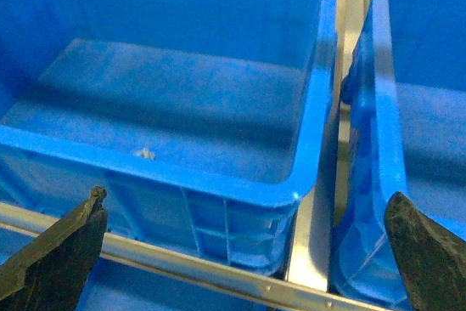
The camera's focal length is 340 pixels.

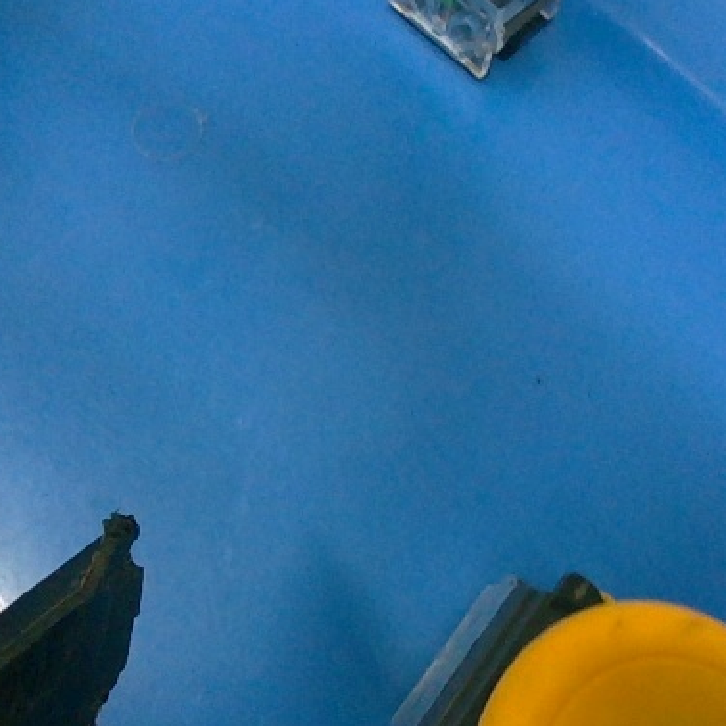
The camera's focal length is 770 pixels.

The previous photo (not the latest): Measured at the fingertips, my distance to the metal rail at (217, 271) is 24 centimeters.
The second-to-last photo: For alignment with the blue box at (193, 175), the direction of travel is left.
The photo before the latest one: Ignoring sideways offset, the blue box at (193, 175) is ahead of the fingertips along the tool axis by 9 centimeters.
